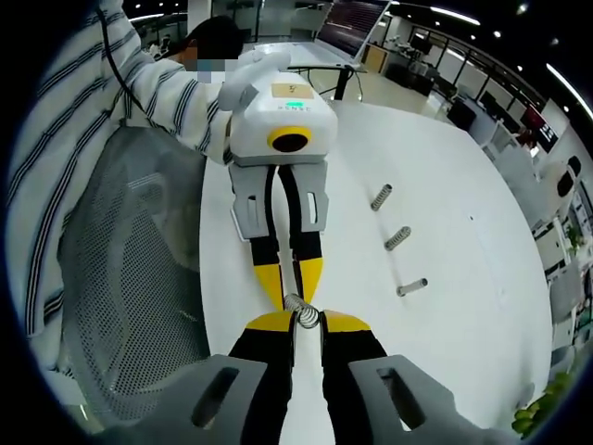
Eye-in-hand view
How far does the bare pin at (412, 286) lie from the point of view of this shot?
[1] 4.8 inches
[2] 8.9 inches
2
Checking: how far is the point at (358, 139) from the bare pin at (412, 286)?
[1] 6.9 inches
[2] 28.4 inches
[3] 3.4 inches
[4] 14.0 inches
4
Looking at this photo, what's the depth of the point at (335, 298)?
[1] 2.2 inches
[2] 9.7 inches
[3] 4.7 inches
2
